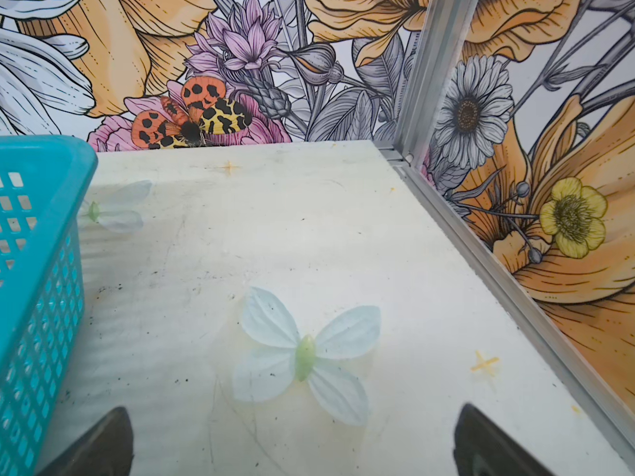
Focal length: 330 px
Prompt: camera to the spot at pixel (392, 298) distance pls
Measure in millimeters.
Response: Around 265 millimeters.

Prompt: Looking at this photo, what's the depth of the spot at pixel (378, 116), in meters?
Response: The camera is 0.486 meters from the spot at pixel (378, 116).

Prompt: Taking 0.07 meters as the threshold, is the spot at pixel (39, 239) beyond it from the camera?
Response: Yes.

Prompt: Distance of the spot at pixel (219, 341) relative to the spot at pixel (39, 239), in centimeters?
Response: I'd say 12.0 centimeters.

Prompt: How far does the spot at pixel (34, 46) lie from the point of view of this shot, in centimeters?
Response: About 32.1 centimeters from the camera.

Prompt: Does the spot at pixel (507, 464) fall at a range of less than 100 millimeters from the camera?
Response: Yes.

